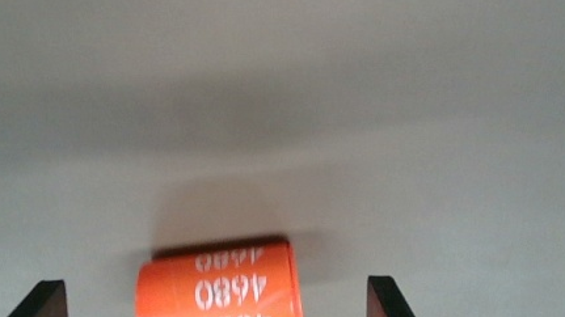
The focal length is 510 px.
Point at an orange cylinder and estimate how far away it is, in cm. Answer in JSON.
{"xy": [220, 299], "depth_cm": 24.1}
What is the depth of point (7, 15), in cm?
19.0
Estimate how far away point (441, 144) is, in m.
0.239
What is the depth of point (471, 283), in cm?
30.3
